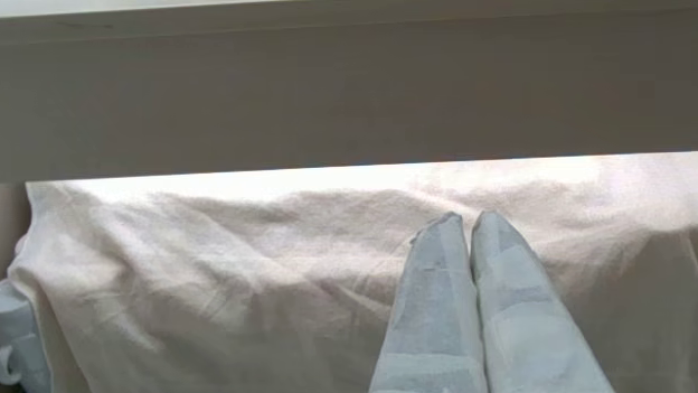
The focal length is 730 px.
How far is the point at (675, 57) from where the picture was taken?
389 millimetres
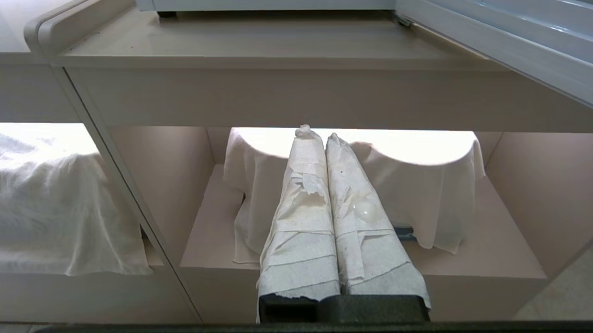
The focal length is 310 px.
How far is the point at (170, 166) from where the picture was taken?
672 millimetres
